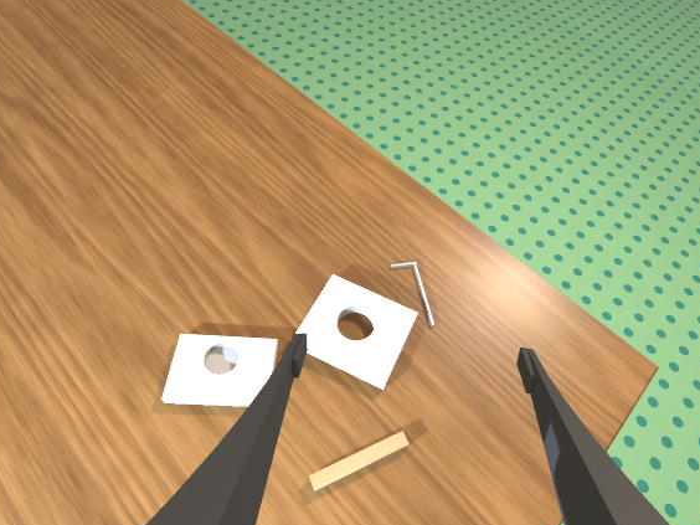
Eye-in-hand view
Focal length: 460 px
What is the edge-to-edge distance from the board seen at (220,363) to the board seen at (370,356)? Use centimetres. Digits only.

1.0

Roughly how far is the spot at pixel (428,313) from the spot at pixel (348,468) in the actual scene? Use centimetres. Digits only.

12.7

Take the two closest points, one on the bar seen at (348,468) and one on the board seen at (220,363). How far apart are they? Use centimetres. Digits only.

5.2

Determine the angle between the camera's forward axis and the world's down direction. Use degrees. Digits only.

34

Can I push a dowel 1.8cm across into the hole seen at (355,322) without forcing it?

Yes

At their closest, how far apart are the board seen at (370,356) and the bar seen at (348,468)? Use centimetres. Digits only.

3.1

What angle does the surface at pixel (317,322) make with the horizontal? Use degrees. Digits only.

0

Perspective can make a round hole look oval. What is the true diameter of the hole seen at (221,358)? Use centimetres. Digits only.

2.3

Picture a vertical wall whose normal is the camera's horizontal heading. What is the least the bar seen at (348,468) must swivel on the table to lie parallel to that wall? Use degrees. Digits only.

24

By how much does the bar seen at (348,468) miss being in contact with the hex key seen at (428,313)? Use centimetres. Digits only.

8.3

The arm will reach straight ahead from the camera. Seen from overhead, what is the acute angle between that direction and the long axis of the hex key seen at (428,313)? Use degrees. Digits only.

15

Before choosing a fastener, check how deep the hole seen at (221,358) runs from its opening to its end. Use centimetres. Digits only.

0.7

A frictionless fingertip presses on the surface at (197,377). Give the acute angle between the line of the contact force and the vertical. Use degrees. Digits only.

0

